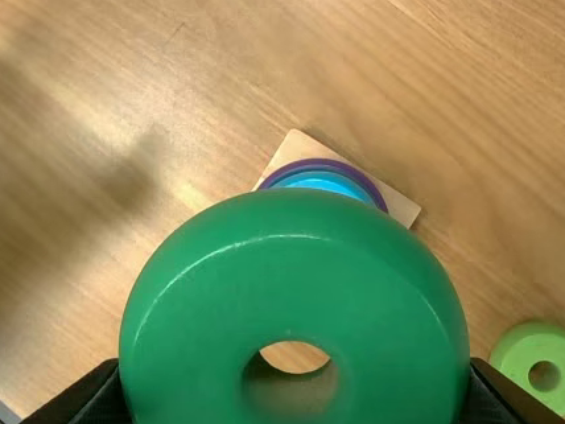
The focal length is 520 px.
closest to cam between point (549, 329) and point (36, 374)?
point (549, 329)

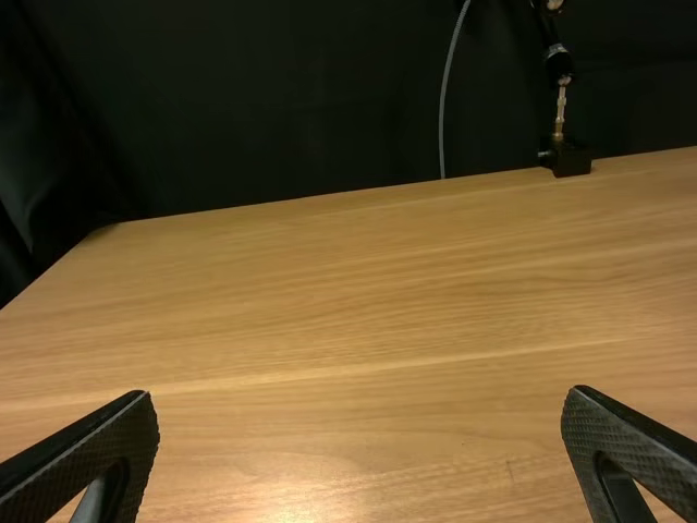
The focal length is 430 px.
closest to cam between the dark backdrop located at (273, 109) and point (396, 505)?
point (396, 505)

